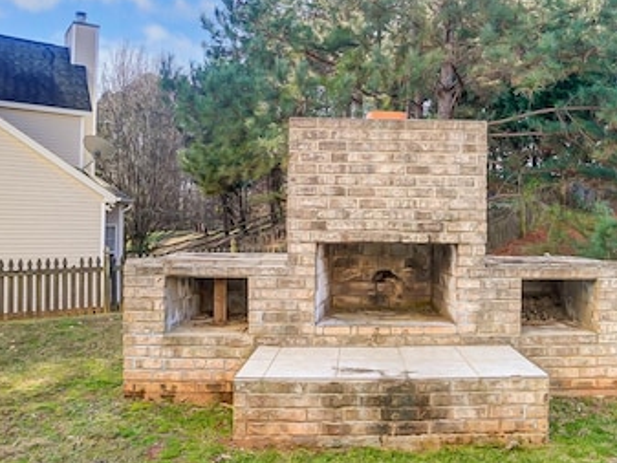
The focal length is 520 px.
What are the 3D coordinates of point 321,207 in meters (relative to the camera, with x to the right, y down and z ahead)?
(0.14, -0.22, 4.68)

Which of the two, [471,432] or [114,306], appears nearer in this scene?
[471,432]

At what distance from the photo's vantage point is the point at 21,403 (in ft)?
16.5

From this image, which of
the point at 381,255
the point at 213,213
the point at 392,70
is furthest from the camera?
the point at 213,213

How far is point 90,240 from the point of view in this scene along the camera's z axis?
11471mm

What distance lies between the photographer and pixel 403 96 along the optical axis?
9.15 meters

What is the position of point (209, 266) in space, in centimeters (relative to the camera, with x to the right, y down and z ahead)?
(-85, 31, 489)

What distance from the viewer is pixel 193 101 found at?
11346mm

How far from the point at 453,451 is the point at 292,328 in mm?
1789

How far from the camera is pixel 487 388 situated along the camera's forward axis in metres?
3.62

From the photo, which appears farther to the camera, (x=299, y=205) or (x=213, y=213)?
(x=213, y=213)

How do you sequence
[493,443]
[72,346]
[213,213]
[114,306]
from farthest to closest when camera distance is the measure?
[213,213], [114,306], [72,346], [493,443]

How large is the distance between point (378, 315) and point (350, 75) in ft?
16.7

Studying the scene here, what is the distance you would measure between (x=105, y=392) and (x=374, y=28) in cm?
710

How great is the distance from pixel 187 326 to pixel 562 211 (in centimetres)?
801

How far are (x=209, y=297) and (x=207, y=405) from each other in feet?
5.14

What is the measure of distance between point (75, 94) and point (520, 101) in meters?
11.5

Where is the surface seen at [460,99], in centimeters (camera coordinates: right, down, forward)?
(335, -290, 1083)

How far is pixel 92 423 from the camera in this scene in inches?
175

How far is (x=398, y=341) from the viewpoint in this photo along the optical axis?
471cm

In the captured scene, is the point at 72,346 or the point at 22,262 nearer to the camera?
the point at 72,346

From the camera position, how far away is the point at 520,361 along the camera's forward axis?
4.01 meters

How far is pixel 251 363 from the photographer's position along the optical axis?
4220 mm
